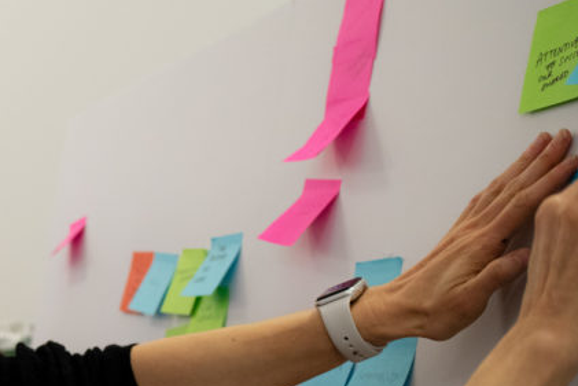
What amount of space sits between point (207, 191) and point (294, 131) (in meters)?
0.20

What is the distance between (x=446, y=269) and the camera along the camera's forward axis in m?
0.72

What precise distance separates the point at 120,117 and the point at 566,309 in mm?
1026

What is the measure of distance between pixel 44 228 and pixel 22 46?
1.73 ft

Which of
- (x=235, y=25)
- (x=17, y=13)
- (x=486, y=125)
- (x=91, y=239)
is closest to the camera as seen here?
(x=486, y=125)

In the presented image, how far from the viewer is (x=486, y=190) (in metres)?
0.73

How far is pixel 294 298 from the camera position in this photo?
0.98 meters

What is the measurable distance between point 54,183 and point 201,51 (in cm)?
113

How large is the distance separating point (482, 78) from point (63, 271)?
1021 mm

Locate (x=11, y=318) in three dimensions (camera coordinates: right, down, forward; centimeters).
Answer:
(-76, 34, 212)

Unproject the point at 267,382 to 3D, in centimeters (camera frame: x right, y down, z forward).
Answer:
(-2, 20, 83)

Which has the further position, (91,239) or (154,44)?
(154,44)

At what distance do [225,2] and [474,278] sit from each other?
2083 millimetres

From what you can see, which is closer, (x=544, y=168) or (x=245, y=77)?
(x=544, y=168)

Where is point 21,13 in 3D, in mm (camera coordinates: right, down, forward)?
(-765, -515, 2249)

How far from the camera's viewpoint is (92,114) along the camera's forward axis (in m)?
1.56

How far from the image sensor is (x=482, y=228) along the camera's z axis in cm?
71

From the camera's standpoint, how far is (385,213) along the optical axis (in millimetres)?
873

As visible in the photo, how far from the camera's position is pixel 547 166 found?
27.5 inches

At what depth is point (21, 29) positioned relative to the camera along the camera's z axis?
7.37ft

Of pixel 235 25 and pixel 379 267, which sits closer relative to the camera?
pixel 379 267

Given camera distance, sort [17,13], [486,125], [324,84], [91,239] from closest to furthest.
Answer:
[486,125] → [324,84] → [91,239] → [17,13]

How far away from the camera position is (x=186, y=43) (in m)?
2.55
